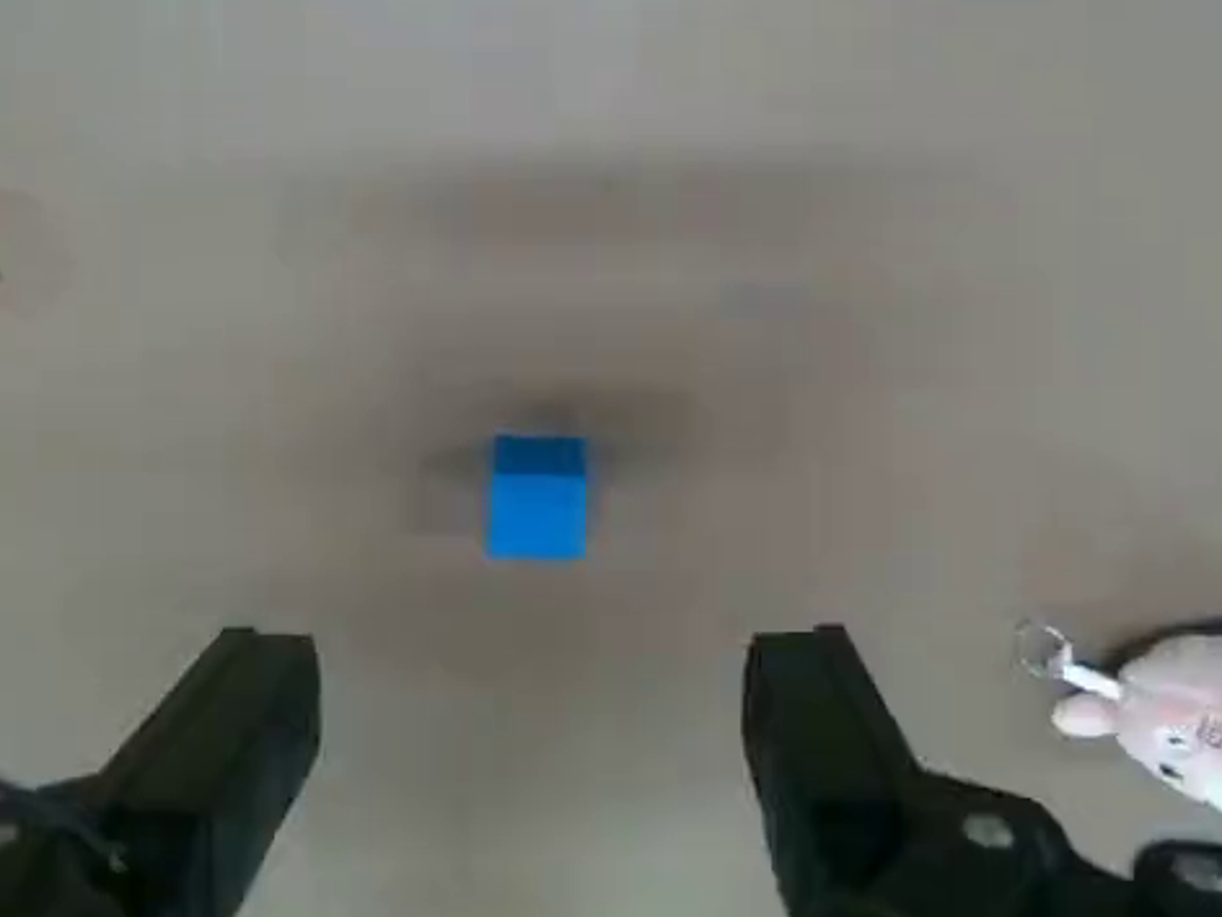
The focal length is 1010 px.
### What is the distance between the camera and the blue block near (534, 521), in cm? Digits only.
37.2

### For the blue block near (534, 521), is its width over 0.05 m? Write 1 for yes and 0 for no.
0

